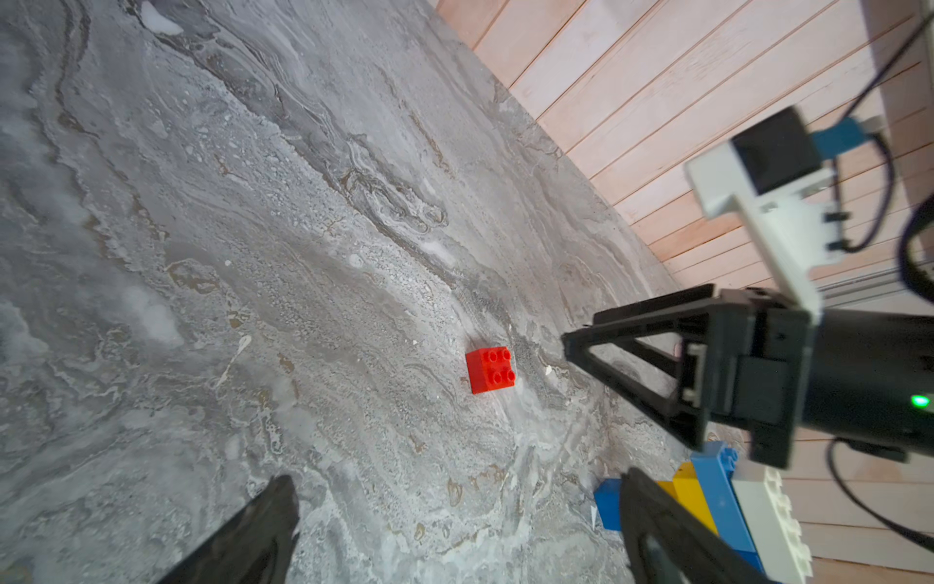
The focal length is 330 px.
The straight-line distance between the gripper tips and the red brick is 165 mm.
